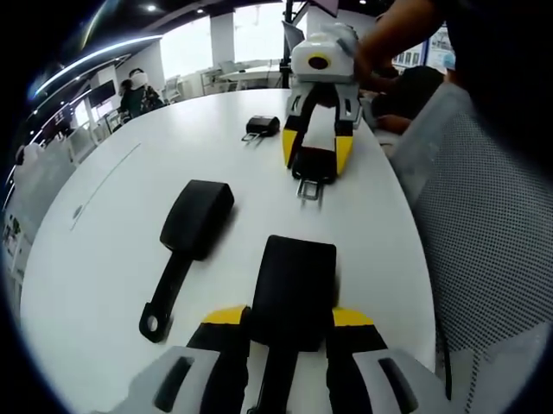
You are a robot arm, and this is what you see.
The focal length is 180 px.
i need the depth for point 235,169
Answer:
Depth: 22.6 centimeters.
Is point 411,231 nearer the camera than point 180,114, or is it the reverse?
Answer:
Point 411,231 is in front.
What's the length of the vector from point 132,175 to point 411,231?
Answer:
~42.6 centimeters
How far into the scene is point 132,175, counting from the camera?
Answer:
Estimated at 23.7 centimeters.
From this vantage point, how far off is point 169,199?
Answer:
That's 19.4 centimeters.
